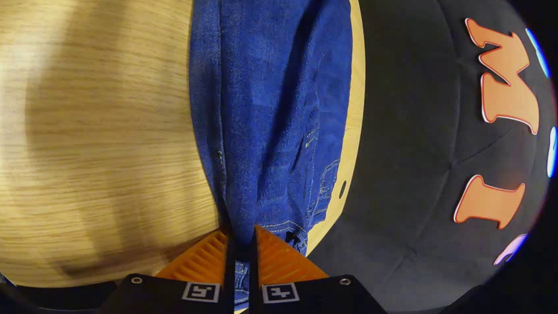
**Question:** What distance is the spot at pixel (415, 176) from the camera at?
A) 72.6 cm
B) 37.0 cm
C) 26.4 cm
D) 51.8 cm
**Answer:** D

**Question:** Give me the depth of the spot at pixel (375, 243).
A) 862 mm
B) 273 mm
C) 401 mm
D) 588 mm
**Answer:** D

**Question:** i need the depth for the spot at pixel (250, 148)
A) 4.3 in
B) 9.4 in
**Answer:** A

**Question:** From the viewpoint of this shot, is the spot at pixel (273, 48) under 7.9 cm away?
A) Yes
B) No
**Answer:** B

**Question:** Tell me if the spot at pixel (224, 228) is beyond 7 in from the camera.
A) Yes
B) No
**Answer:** B

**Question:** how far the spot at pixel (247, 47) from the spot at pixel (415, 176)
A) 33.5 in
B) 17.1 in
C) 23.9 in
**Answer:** C

